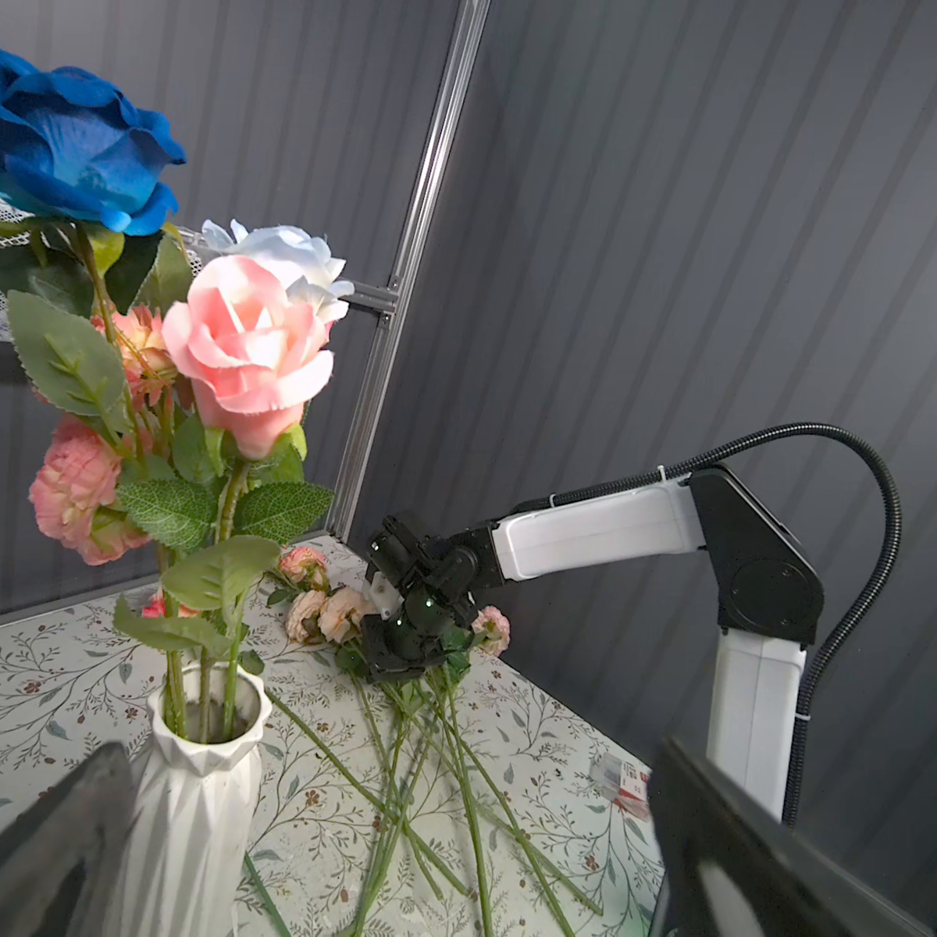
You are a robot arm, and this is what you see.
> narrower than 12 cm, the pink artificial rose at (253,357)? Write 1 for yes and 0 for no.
1
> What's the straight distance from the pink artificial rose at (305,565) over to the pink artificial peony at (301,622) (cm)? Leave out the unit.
12.1
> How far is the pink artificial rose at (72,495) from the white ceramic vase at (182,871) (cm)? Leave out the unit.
21.7
